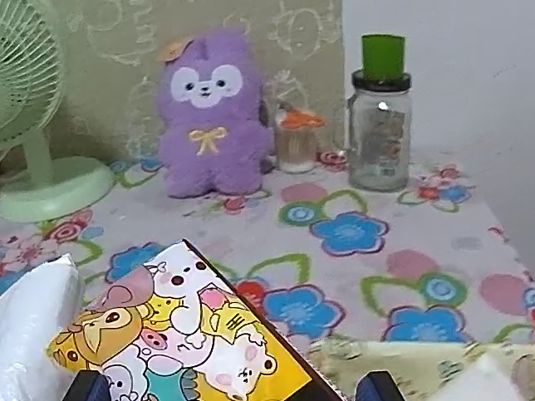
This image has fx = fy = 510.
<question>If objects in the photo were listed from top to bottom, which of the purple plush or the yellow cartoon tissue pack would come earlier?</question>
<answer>the purple plush</answer>
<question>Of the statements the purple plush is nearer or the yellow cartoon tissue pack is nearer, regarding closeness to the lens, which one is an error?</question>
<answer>the purple plush is nearer</answer>
